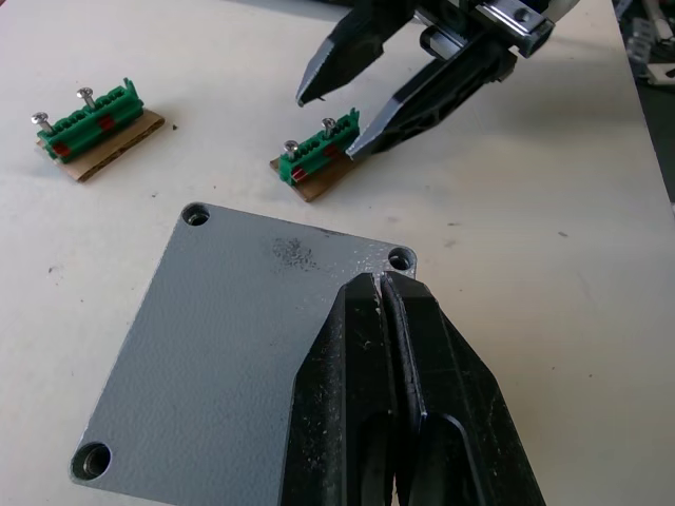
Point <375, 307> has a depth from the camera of 7.8 cm.
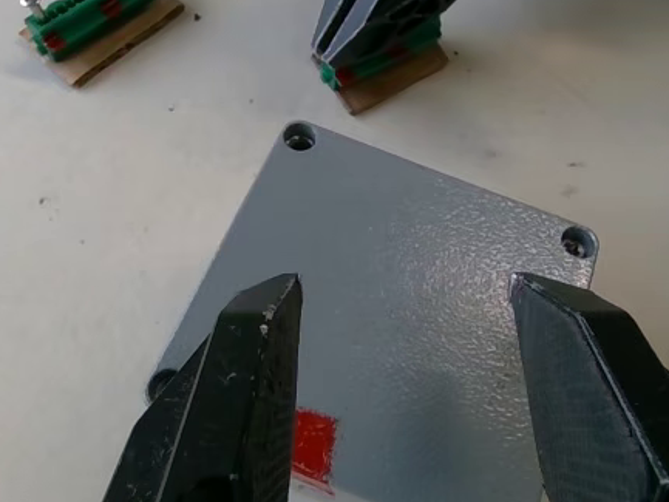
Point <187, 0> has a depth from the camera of 22.6 cm.
